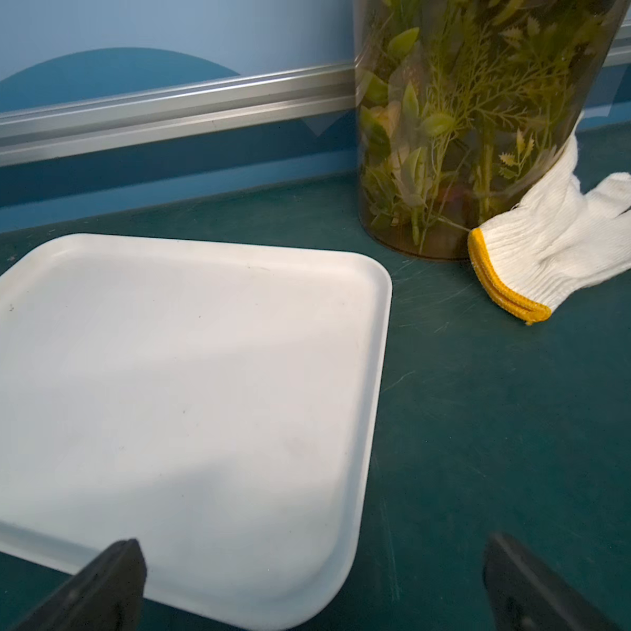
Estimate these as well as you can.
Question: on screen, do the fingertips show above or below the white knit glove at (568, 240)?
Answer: Below.

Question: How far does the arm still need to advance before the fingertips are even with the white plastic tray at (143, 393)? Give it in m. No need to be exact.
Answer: ~0.11 meters.

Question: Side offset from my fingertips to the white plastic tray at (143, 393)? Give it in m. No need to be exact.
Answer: 0.10 meters to the left.

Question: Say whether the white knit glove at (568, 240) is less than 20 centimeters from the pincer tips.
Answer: No.

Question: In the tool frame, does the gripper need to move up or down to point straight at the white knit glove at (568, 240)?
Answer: Up.

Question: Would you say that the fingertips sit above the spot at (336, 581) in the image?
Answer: Yes.

